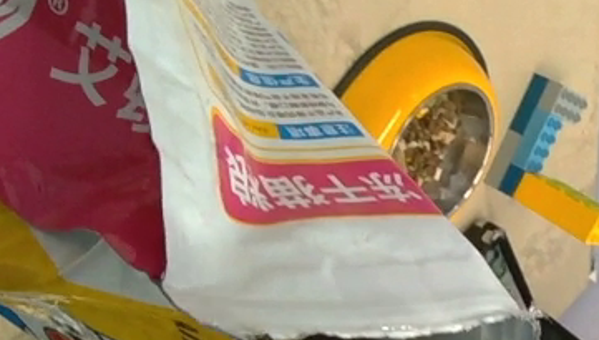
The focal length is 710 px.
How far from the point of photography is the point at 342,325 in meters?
0.15

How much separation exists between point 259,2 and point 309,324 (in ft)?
1.21

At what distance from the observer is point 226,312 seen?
0.15 m

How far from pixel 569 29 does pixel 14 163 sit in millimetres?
653

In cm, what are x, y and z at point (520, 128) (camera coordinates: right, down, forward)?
(23.1, -4.6, 73.1)

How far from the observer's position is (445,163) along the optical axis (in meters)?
0.64

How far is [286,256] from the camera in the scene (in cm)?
16.4

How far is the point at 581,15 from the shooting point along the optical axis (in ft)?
2.41

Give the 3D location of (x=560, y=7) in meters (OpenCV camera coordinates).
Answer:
(0.264, -0.168, 0.706)

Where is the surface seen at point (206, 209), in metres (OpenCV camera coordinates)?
(-0.019, 0.009, 0.164)

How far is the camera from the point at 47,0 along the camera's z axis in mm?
228

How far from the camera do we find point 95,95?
8.34 inches

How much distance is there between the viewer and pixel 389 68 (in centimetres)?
56.7

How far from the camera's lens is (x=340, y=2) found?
53.4 centimetres
